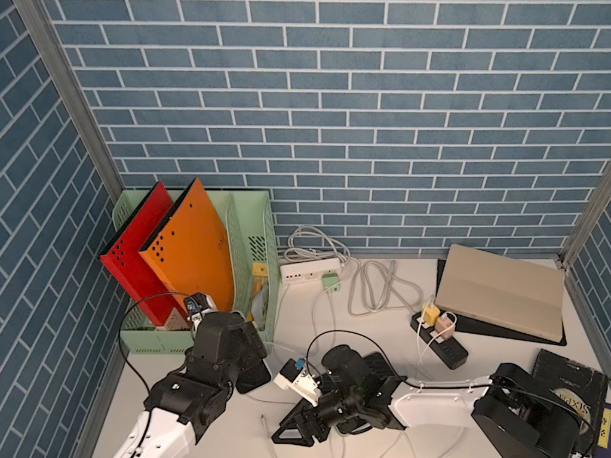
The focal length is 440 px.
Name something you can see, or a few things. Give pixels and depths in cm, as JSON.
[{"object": "white coiled power cord", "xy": [371, 283], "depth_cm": 117.9}, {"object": "pink USB charger", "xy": [445, 325], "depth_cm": 100.0}, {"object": "white power strip", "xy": [306, 272], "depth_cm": 114.9}, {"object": "red file folder", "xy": [123, 260], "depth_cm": 84.3}, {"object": "yellow USB charger", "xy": [430, 313], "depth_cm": 102.4}]
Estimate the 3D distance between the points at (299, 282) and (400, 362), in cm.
34.0
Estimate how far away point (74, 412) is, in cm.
93.1
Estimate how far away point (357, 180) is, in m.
1.08
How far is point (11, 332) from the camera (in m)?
0.75
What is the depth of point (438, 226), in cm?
119.3
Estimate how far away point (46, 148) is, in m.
0.84
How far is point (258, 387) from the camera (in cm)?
80.7
